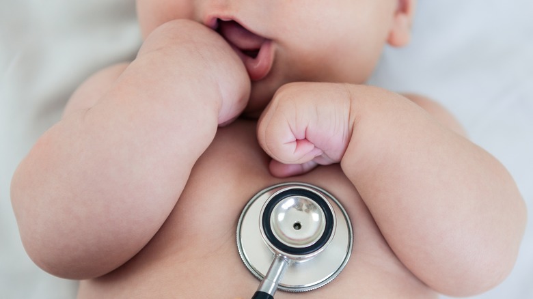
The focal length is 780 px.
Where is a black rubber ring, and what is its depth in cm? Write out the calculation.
Position in the image: (297, 249)
Opposite edges: (262, 217), (333, 226)
Size in pixels = sqrt((333 - 262)^2 + (226 - 217)^2) = 72 px
True size: about 2.9 cm
Distance from the camera = focal length * true size / size in pixels = 780 * 2.9 / 72 = 31.4 cm
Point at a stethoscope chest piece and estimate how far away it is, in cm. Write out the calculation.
Position in the image: (294, 237)
Opposite edges: (237, 236), (352, 239)
Size in pixels = sqrt((352 - 237)^2 + (239 - 236)^2) = 115 px
True size: about 4.7 cm
Distance from the camera = focal length * true size / size in pixels = 780 * 4.7 / 115 = 31.9 cm
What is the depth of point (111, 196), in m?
0.311
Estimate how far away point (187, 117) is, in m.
0.322
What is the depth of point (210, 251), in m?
0.332
